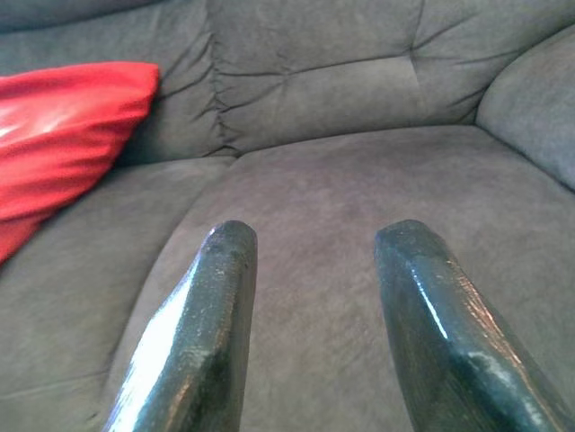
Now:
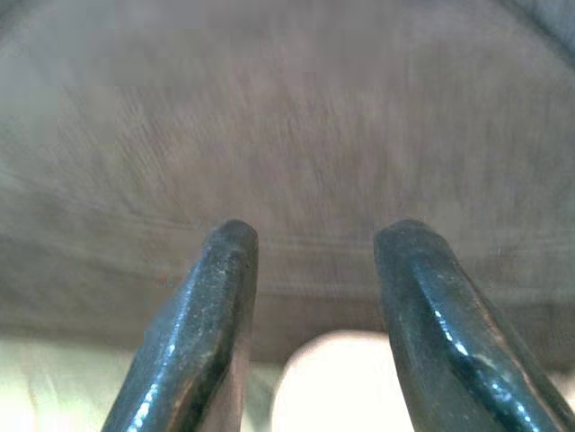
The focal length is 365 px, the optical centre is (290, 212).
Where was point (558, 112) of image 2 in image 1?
out of view
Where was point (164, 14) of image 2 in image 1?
hidden
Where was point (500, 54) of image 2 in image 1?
[532, 228]
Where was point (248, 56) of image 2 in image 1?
[320, 267]
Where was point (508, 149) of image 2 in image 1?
[562, 328]
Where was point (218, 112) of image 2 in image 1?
[304, 323]
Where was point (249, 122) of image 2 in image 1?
[329, 329]
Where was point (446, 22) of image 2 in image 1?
[477, 203]
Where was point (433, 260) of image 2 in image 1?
on the gripper
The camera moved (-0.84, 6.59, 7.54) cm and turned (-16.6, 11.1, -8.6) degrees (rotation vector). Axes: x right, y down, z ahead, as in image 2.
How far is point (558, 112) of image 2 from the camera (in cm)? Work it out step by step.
Match in image 1: out of view, so can't triangulate
Depth ≈ 24.8 cm
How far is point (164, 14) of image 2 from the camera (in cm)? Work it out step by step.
Match in image 1: hidden, so can't triangulate
Depth ≈ 30.3 cm
